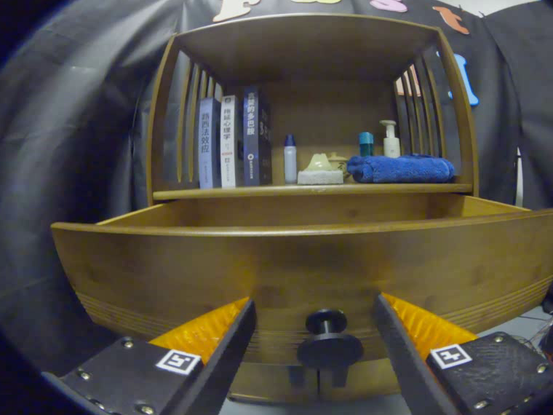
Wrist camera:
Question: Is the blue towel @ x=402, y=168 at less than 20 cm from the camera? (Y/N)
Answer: N

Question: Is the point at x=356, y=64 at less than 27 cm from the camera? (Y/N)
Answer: N

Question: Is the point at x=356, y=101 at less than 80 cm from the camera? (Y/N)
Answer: Y

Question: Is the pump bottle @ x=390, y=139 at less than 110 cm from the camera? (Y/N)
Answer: Y

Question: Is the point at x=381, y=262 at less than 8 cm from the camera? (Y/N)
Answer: N

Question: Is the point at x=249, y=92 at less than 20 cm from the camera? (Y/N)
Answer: N

